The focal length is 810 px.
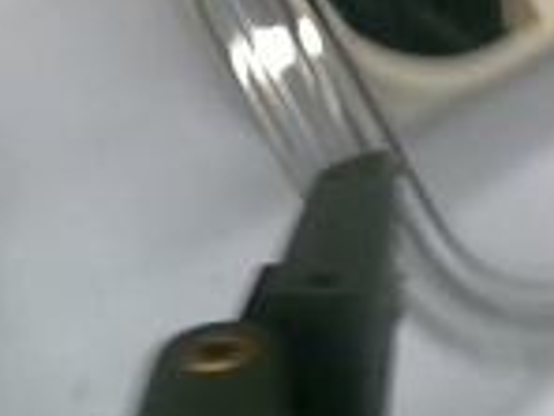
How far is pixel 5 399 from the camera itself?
180mm

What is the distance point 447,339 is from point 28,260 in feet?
0.320

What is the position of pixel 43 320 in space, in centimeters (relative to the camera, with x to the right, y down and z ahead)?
(-4.8, 2.3, 18.5)

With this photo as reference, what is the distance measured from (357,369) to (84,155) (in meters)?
0.132

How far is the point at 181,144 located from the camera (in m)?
0.197

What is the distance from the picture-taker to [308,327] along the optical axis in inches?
2.86

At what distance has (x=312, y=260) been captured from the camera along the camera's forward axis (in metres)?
0.078

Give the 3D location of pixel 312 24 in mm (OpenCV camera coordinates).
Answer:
(6, -29, 128)

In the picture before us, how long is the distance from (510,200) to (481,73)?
0.285 ft

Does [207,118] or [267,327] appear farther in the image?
[207,118]

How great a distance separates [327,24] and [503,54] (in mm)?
30

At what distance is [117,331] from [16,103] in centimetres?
5.5

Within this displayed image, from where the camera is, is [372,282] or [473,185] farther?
[473,185]

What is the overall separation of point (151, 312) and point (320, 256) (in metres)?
0.116

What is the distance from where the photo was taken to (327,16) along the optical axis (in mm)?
128

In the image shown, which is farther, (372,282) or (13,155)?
(13,155)

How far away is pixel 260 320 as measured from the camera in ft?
0.246

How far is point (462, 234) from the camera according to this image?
0.206m

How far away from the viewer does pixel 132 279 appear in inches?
7.46

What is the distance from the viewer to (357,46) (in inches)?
5.09

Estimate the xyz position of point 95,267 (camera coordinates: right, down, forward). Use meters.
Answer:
(-0.038, 0.013, 0.188)
